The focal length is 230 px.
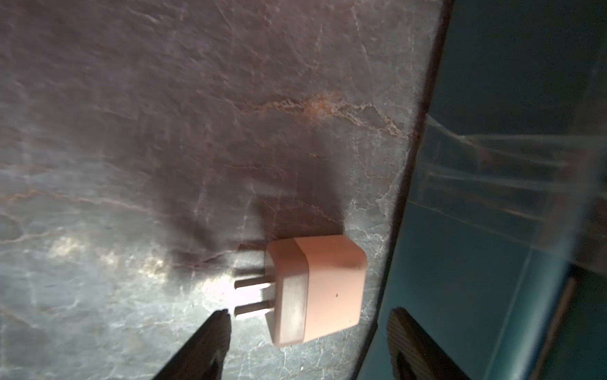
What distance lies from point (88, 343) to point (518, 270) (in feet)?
0.576

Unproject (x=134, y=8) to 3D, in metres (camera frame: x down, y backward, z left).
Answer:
(-0.060, -0.083, 0.060)

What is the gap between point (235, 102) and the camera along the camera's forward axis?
0.329ft

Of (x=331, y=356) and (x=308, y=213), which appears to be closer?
(x=308, y=213)

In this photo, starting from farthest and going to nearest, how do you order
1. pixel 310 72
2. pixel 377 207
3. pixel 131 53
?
pixel 377 207 > pixel 310 72 > pixel 131 53

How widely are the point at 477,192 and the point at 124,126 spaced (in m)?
0.148

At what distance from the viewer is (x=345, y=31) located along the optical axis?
10.8 cm

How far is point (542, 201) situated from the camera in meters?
0.080

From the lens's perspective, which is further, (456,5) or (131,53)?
(456,5)

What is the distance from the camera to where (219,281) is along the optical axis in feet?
0.382

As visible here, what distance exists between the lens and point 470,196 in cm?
10.3

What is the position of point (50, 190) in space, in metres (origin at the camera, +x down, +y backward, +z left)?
(0.000, -0.087, 0.093)

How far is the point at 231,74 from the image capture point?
97 millimetres

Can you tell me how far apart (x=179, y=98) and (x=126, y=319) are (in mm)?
94

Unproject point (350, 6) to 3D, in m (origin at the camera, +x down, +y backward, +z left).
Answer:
(-0.080, -0.106, -0.022)

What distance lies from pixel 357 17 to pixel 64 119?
0.125 metres

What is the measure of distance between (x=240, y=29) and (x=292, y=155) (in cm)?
5.3

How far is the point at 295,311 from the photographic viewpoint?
0.104 meters

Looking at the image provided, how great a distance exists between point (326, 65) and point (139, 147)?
87 millimetres

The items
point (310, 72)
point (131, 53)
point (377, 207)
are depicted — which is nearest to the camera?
point (131, 53)

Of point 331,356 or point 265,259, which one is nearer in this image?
point 265,259

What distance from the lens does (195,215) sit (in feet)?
0.347

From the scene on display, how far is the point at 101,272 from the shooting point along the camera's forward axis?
9.9 cm
